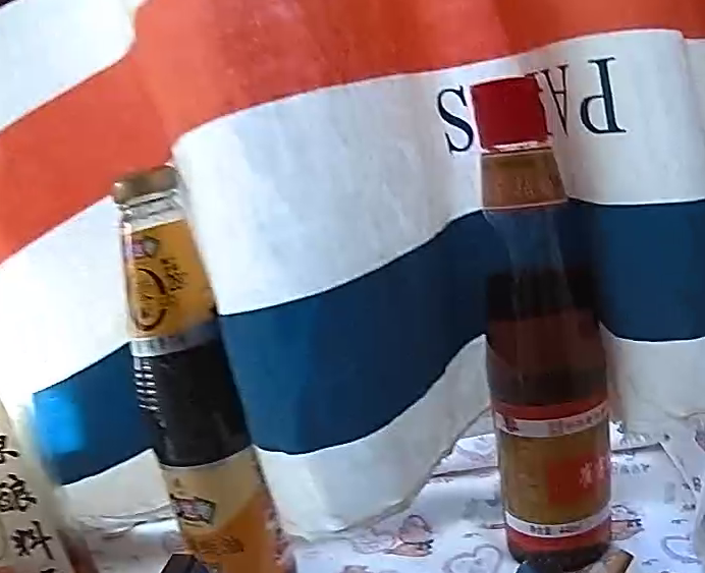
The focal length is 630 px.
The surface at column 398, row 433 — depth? Somewhere near 0.275 m.
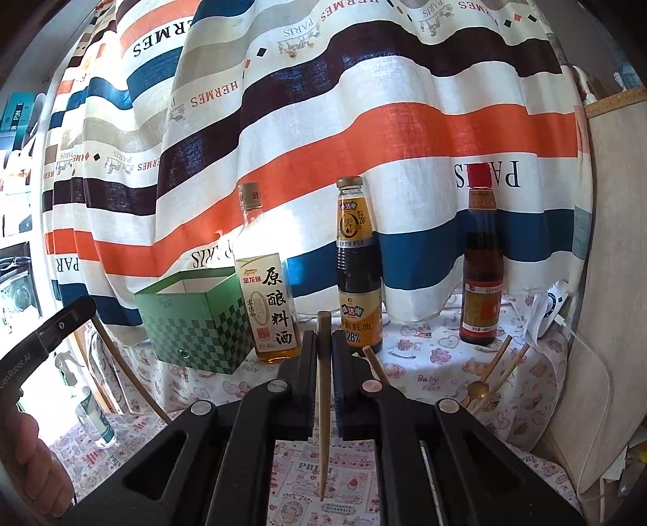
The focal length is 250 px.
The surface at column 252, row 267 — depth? Somewhere near 0.312 m.
